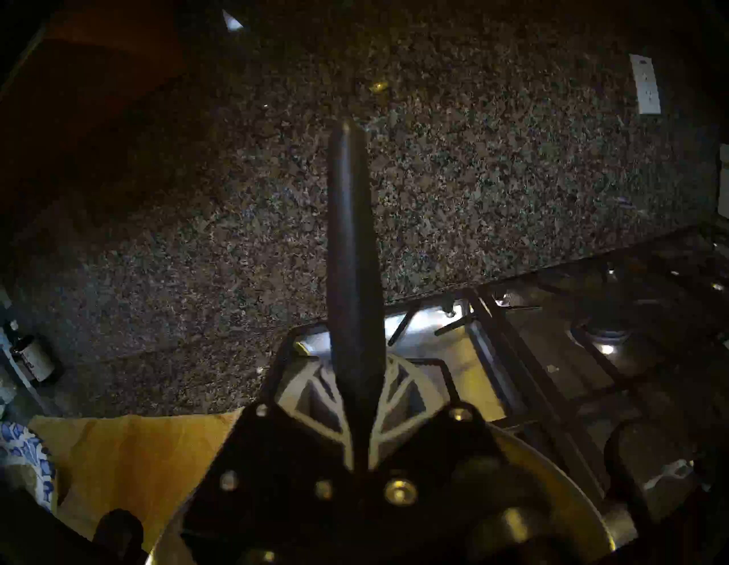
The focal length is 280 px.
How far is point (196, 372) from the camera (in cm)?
47.1
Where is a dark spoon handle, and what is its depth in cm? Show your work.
Location: (350, 244)
Endpoints: (326, 297), (382, 294)
Apparent span = sqrt((382 - 326)**2 + (297 - 294)**2) = 56 px
Real span ~ 2.1 cm
Depth = focal length * real span / apparent span = 280 * 2.1 / 56 = 10.5 cm
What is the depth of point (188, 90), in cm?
35.9
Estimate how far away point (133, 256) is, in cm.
47.3
